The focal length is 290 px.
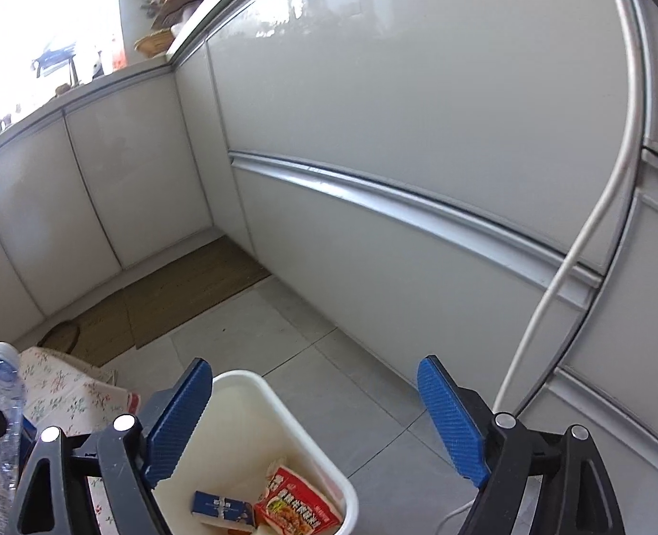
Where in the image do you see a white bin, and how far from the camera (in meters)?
(350, 492), 0.190 meters

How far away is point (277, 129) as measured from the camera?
0.44m

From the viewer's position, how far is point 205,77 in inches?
22.08

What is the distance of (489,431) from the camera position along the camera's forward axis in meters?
0.06

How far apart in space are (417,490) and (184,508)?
1.231 feet

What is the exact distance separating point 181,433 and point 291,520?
1.225 ft

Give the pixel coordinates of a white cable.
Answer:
(597, 207)

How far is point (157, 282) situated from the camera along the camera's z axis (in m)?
0.95

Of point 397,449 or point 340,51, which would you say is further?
point 397,449

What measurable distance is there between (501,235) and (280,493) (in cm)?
43.0

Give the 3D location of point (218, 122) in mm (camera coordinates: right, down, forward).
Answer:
(-260, -353, 612)

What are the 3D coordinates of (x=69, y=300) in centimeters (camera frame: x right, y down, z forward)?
(-96.5, 10.8, 77.2)

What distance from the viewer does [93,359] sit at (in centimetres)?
65.9

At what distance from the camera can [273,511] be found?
0.994ft

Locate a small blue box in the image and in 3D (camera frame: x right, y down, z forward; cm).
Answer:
(221, 506), at (-15.7, 35.1, 30.6)

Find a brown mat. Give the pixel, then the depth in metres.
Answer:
(186, 293), 0.882 metres

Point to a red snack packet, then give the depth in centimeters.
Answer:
(297, 508), 30.7 centimeters

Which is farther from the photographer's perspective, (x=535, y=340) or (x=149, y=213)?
(x=149, y=213)

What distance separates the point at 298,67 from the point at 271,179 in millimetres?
243

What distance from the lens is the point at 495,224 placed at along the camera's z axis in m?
0.23

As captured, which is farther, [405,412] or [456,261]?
[405,412]

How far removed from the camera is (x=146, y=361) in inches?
25.72
